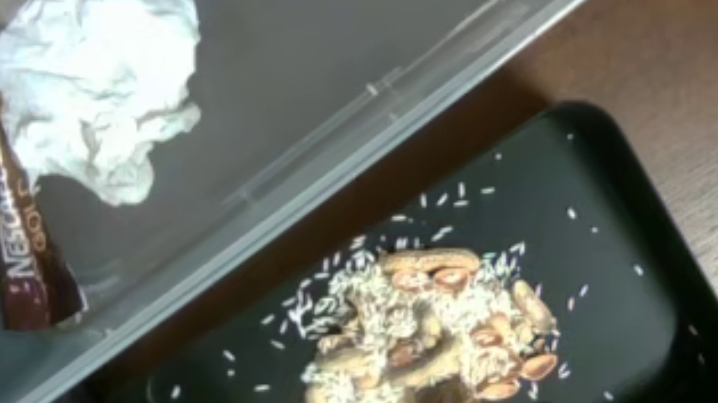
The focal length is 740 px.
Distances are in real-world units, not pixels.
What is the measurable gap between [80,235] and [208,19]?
0.12m

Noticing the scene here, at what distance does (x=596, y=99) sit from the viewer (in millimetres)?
357

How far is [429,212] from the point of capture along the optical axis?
36.4cm

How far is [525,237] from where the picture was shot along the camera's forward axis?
36.6 centimetres

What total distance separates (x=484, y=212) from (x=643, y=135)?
9.2 cm

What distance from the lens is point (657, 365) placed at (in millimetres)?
378

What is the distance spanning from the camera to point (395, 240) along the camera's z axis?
36.7 cm

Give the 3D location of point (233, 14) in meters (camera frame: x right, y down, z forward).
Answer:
(-0.055, -0.086, 0.352)

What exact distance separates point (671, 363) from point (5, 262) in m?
0.32

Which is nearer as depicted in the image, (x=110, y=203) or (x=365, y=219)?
(x=110, y=203)

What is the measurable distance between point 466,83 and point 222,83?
0.469 feet

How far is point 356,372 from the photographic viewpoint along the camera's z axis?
0.38 meters

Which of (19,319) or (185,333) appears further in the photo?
(185,333)

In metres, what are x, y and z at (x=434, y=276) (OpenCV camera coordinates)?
(0.038, 0.037, 0.369)

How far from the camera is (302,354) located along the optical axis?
0.38 metres

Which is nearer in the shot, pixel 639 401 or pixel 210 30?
pixel 210 30

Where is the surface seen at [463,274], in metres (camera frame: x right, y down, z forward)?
(0.053, 0.037, 0.369)

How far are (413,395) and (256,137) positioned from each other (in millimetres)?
150

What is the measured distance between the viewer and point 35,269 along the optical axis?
1.093 feet

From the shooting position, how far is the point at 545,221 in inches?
14.34

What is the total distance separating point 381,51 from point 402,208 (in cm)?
7.6
